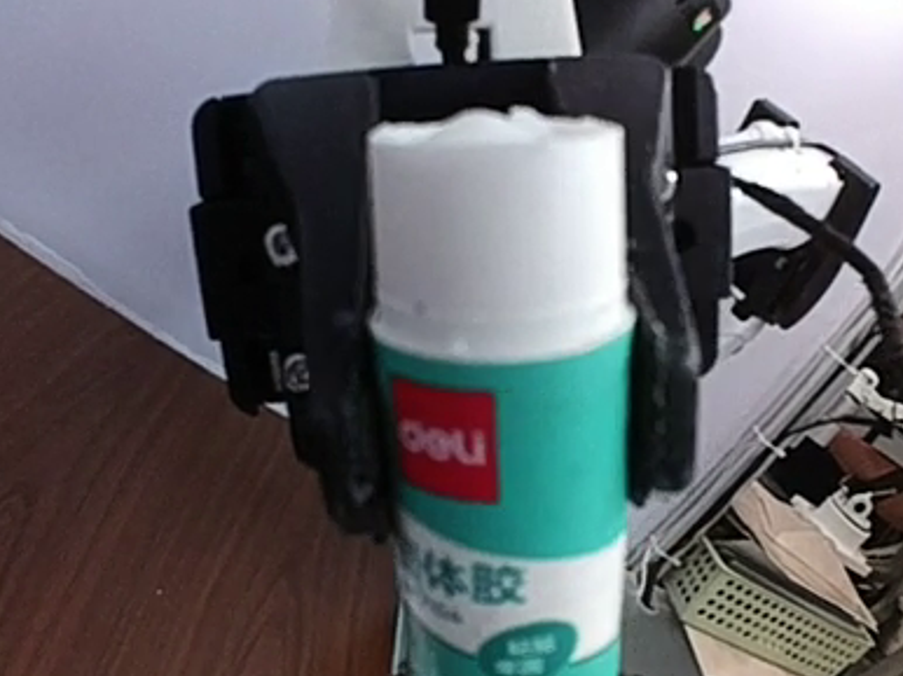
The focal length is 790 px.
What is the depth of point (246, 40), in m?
0.63
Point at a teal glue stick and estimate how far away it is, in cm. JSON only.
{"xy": [499, 209], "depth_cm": 5.9}
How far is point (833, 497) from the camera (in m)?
1.32
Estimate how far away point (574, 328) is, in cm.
6.2
